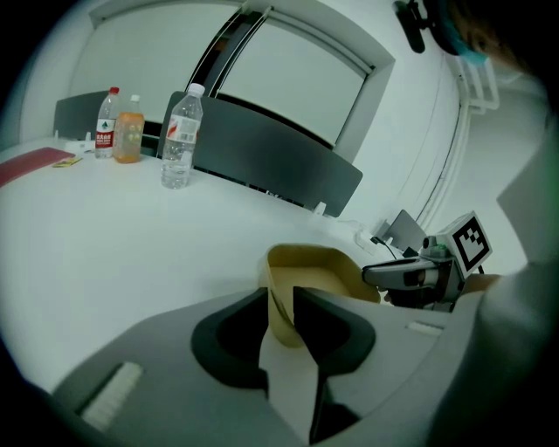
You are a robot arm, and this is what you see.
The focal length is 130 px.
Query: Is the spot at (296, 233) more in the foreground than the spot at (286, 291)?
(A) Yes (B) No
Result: B
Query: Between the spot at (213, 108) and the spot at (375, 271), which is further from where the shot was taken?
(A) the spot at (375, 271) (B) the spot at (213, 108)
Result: B
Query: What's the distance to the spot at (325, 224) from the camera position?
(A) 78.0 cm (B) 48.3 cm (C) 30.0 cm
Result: B
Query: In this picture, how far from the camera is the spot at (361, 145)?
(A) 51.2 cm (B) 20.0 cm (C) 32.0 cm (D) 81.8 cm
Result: A
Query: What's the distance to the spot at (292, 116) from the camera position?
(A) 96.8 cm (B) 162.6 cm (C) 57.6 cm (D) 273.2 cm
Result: C
